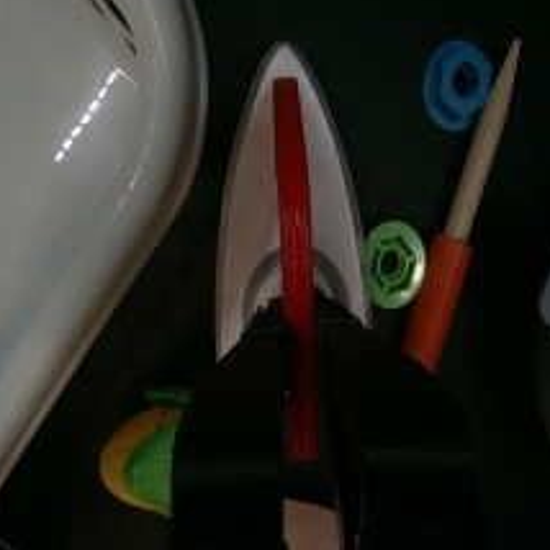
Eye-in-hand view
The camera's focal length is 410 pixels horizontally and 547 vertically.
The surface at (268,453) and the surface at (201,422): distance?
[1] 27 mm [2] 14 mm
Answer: [2]
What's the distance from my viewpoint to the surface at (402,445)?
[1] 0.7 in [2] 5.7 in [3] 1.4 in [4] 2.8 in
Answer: [4]
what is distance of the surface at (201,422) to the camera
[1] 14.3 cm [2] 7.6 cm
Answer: [2]
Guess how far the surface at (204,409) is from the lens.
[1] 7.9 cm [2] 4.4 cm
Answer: [1]
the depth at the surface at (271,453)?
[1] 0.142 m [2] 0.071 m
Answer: [2]
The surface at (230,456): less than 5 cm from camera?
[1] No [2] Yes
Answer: [1]
